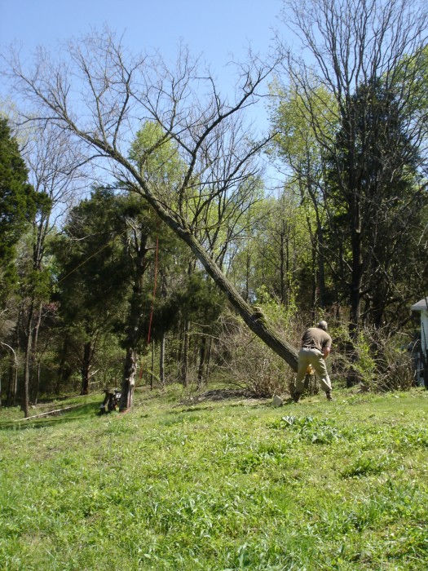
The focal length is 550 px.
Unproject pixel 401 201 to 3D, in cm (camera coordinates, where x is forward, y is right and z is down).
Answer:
(2358, 800, -357)

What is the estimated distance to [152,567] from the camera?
4.57 meters

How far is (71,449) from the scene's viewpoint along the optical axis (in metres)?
8.98

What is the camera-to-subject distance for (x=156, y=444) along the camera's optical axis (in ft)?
27.1

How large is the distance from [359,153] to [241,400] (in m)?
9.94

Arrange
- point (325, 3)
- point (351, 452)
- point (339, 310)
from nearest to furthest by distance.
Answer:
point (351, 452) → point (325, 3) → point (339, 310)

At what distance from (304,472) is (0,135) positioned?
1712 cm

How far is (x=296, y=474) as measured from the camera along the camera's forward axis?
611 centimetres

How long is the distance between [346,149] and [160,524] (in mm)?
15972

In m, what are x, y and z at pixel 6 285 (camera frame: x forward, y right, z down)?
(20.05, -7.54, 0.01)

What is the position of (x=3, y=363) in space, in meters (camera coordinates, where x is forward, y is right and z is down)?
(35.56, -13.54, 5.01)

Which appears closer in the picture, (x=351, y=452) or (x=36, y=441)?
(x=351, y=452)

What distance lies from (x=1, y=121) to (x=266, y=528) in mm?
18124

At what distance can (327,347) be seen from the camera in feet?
39.4

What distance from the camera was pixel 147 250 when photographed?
64.7 feet

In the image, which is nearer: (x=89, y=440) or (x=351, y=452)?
(x=351, y=452)

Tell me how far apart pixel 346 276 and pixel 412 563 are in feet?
73.1

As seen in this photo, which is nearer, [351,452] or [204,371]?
[351,452]

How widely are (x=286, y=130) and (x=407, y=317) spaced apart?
34.1 feet

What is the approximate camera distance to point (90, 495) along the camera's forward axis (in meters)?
6.18

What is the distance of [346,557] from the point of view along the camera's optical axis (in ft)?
14.0

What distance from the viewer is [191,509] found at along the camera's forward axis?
5430 millimetres

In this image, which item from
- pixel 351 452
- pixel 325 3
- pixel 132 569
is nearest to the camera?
pixel 132 569
